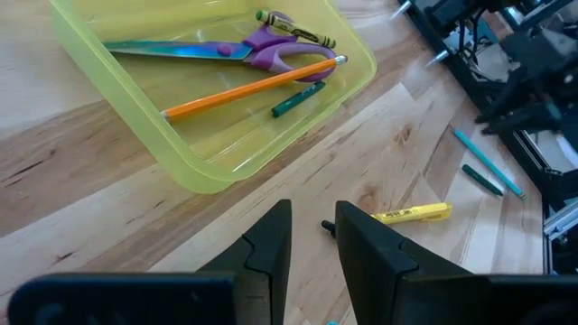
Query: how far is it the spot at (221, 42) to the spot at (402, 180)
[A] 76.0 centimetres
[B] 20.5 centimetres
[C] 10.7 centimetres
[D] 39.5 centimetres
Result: B
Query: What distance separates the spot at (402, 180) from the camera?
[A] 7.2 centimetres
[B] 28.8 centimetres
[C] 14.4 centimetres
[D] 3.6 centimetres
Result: B
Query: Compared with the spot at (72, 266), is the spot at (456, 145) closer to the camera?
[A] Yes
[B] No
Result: B
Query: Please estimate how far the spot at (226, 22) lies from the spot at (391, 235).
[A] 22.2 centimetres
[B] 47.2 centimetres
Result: A
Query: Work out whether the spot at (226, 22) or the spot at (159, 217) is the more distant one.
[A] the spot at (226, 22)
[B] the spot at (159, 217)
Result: A
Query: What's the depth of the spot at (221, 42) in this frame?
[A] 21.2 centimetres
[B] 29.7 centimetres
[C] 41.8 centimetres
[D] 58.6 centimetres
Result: A
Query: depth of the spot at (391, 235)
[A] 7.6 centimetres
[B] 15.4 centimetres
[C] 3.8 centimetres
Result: A
